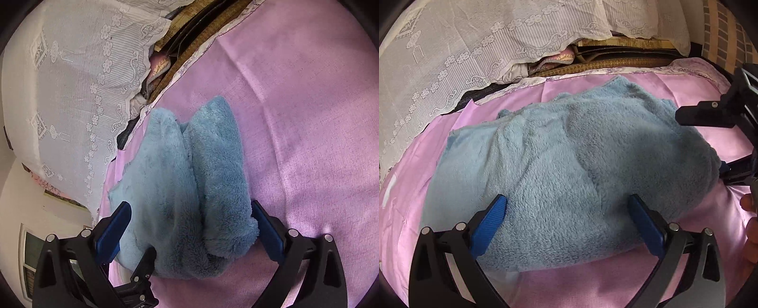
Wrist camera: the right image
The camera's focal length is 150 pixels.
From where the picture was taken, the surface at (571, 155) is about 13 centimeters away.
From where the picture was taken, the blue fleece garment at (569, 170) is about 12 centimeters away.
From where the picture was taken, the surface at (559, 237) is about 9 centimeters away.
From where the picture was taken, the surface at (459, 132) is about 18 centimeters away.
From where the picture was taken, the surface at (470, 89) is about 41 centimeters away.
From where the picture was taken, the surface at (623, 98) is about 17 centimeters away.
